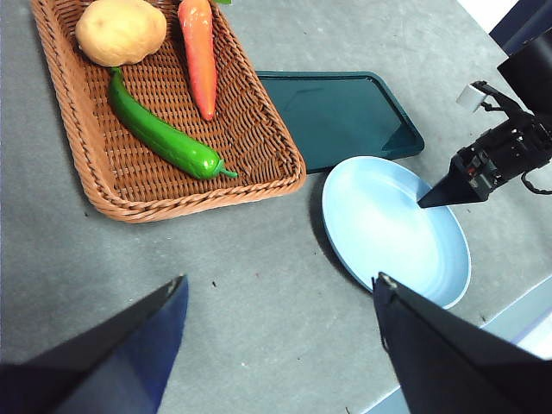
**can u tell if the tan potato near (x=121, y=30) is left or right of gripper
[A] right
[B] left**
B

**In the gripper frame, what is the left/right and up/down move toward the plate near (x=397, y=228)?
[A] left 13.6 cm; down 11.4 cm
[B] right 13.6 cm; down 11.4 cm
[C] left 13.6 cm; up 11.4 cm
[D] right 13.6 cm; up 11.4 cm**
B

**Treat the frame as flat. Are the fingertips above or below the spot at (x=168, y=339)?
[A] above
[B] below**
A

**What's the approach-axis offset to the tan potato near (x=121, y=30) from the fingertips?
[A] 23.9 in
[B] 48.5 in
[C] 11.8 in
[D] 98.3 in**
C

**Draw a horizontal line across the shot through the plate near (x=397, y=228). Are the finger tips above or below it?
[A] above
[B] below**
B

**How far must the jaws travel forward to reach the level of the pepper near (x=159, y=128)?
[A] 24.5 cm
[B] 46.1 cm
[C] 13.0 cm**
A

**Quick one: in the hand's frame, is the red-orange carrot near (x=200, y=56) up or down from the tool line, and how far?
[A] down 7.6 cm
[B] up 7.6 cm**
B

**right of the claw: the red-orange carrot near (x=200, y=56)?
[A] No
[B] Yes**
A

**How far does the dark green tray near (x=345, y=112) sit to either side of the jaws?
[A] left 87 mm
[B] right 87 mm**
B

